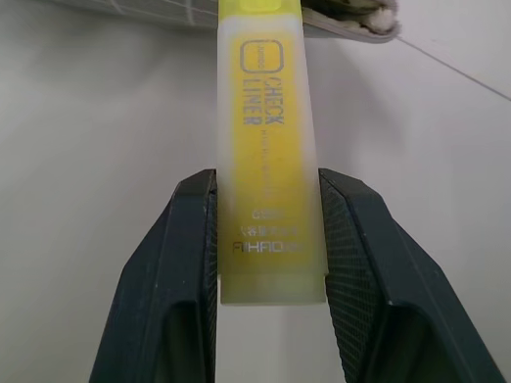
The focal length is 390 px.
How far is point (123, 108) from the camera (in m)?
0.192
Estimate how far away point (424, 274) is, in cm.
6.1
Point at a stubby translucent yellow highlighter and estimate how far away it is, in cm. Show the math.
Pixel: (265, 119)
Edges: (218, 122), (311, 119)
Span in pixels = sqrt((311 - 218)^2 + (122 - 119)^2) = 93 px
Actual span: about 2.3 cm
Distance from the camera = focal length * actual span / span in pixels = 390 * 2.3 / 93 = 9.6 cm
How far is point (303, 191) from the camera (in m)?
0.087
